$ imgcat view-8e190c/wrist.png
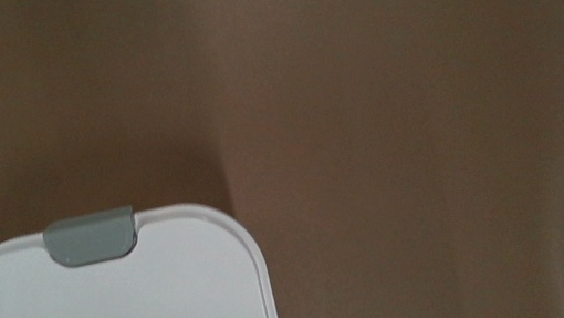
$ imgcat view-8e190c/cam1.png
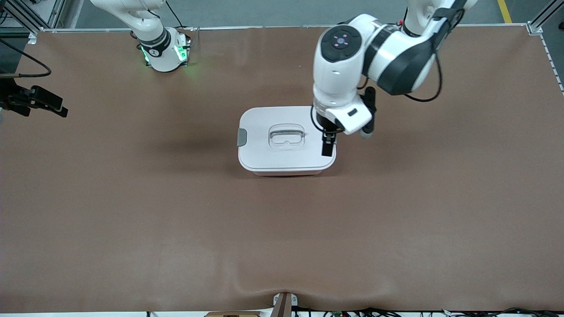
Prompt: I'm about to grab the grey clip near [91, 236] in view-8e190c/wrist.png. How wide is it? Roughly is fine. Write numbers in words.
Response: thirty-five millimetres

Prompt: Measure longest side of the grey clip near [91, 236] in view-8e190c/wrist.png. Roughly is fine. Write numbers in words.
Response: sixty-five millimetres

